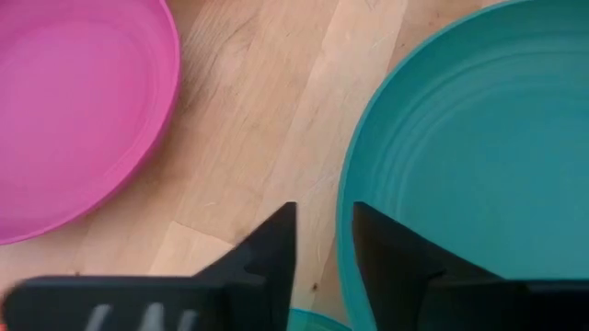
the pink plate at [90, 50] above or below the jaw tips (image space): above
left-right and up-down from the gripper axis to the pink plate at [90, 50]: left 158 millimetres, up 63 millimetres
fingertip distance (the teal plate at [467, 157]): 105 millimetres
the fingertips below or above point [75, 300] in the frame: above
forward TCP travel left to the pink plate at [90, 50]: 130 millimetres
